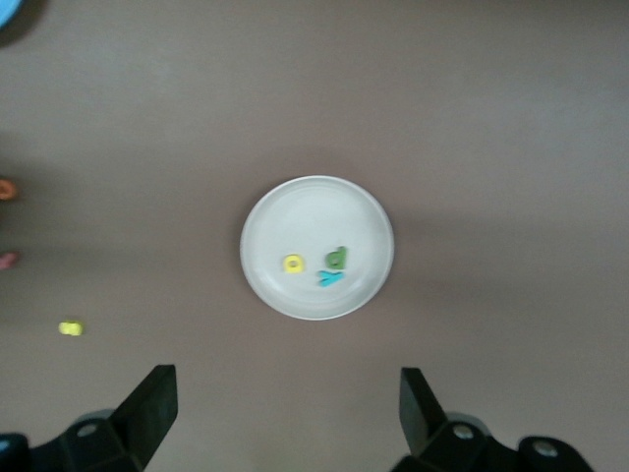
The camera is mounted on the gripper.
[request] Work out how far the beige plate @ <314, 211> is from the camera's viewpoint.
A) 28.5 centimeters
B) 16.0 centimeters
C) 90.6 centimeters
D) 50.8 centimeters
[reply] D
[request] Please report the distance between the lens and the spot at <285, 428>.
A) 59.9 centimeters
B) 31.6 centimeters
C) 113.5 centimeters
[reply] A
[request] What's the range from the camera to the spot at <307, 31>?
A) 76.5 centimeters
B) 45.7 centimeters
[reply] B
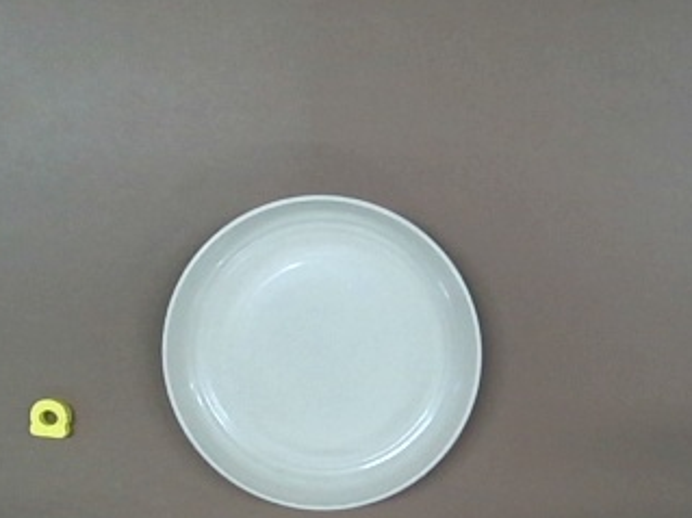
[request] Work out how far the yellow round letter @ <50, 419> is from the camera's viewpoint.
A) 55.9 centimeters
B) 30.8 centimeters
[reply] A
[request] Please report the distance between the lens and the beige plate @ <322, 354>.
A) 24.3 centimeters
B) 54.0 centimeters
C) 80.6 centimeters
D) 36.2 centimeters
[reply] B
[request] What's the range from the camera to the spot at <202, 508>?
A) 32.7 centimeters
B) 55.4 centimeters
C) 159.8 centimeters
D) 94.1 centimeters
[reply] B
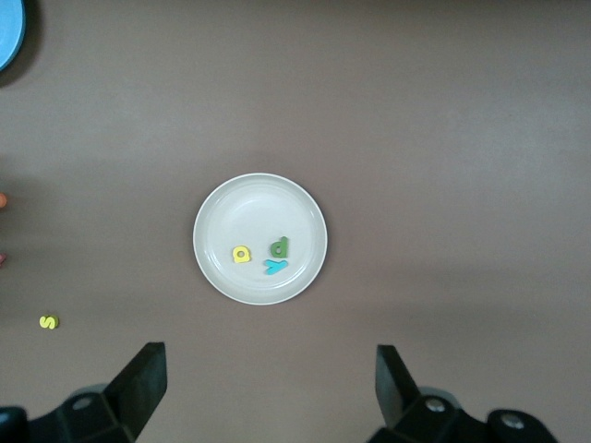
[request] Work out how far the beige plate @ <222, 211> is from the camera's viewpoint.
A) 88.5 centimeters
B) 54.0 centimeters
C) 145.2 centimeters
[reply] B
[request] Please report the distance between the lens and the spot at <533, 326>.
A) 105.1 centimeters
B) 56.6 centimeters
[reply] B
[request] What's the range from the camera to the spot at <146, 301>?
A) 56.6 centimeters
B) 119.6 centimeters
[reply] A
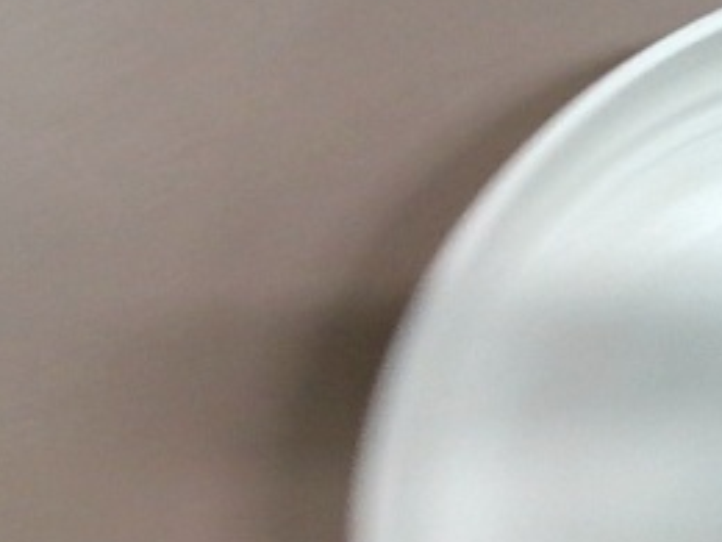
[request] Work out how far the spot at <4, 454> is from the camera's viewpoint.
A) 42.9 centimeters
B) 20.3 centimeters
[reply] B
[request] Please report the distance between the lens and the spot at <134, 4>.
A) 55.9 centimeters
B) 20.1 centimeters
C) 33.5 centimeters
[reply] B
[request] What's the range from the camera to the spot at <187, 59>?
A) 14.0 centimeters
B) 20.3 centimeters
[reply] B
